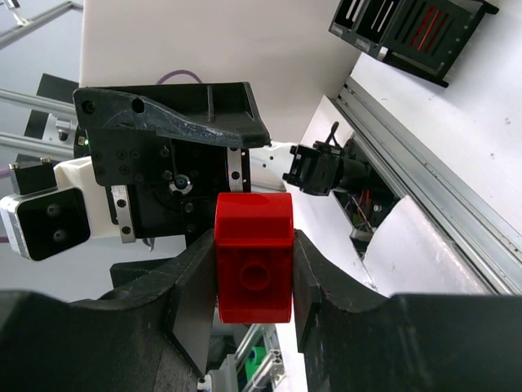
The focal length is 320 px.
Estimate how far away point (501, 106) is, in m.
0.377
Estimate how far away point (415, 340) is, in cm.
3.1
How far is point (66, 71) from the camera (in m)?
1.843
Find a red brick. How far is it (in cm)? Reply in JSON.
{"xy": [254, 258], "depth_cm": 12.5}
